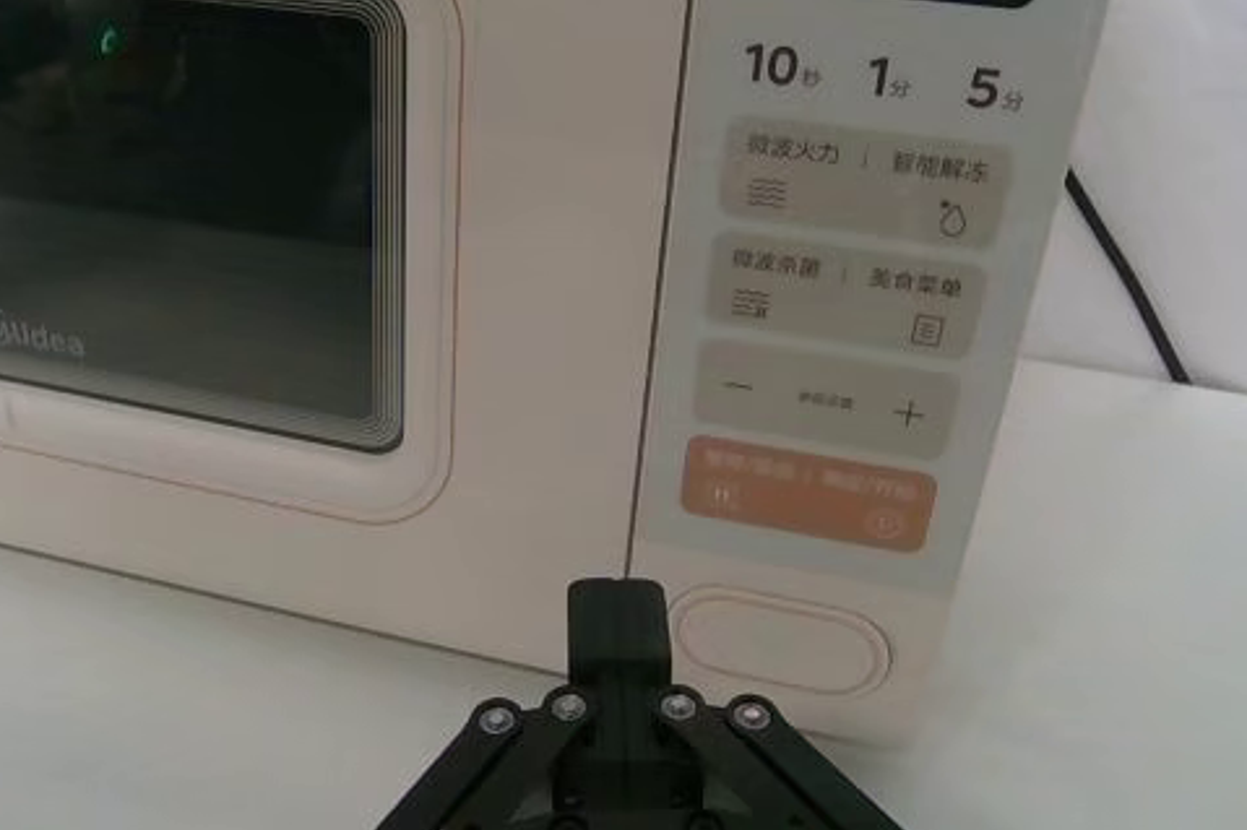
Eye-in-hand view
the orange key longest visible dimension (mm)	60
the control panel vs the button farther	button
